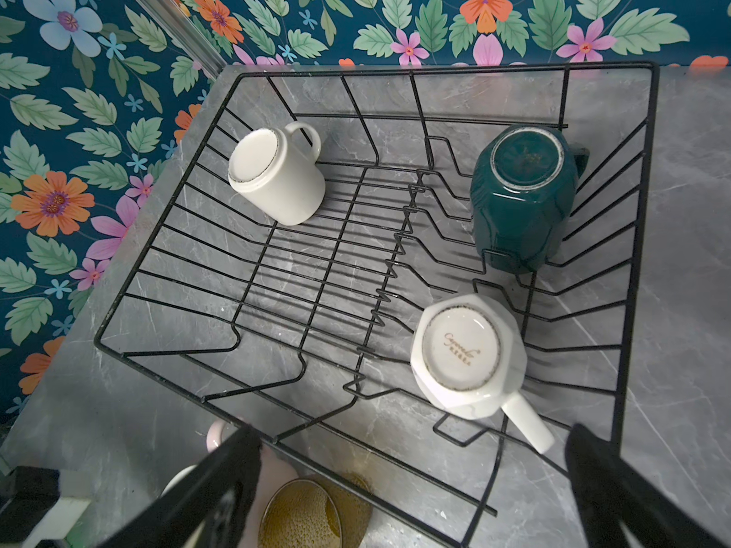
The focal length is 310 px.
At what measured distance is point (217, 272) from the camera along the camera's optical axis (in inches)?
19.19

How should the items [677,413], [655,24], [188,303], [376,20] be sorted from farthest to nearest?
[188,303] → [376,20] → [655,24] → [677,413]

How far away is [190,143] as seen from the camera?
637 mm

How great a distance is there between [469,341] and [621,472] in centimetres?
10.9

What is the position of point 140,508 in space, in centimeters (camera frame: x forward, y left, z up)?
(41.3, 26.6, -26.2)

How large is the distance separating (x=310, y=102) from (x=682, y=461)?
2.021 feet

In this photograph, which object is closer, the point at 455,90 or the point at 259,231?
the point at 455,90

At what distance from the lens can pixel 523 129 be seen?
0.198 metres

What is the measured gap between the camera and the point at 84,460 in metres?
0.477

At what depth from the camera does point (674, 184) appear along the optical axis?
0.867ft

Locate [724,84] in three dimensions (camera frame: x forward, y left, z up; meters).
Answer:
(0.268, -0.370, 0.183)

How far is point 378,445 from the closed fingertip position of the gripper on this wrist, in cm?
24.3

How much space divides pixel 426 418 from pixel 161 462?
343mm

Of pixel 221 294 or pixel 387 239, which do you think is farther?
pixel 221 294

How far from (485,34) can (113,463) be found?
71.6 cm

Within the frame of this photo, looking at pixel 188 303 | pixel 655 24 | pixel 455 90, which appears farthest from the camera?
pixel 188 303

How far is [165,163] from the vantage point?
0.701 m

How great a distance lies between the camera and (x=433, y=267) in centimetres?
34.0

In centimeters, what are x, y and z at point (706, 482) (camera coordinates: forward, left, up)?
(20.1, -25.2, -14.6)

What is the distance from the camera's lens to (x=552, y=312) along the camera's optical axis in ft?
0.914

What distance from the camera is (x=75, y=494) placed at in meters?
0.267

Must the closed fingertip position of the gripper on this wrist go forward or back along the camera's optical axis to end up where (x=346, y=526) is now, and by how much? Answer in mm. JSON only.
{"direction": "forward", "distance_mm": 142}

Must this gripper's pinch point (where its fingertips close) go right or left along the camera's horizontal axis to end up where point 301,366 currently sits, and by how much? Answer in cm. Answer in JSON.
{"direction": "left", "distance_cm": 8.5}

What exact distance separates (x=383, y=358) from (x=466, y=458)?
0.382 feet

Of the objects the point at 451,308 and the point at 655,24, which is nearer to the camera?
the point at 451,308

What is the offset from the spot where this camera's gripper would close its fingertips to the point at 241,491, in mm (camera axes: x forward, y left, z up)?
(7, 51, -14)

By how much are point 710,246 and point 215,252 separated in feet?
1.961
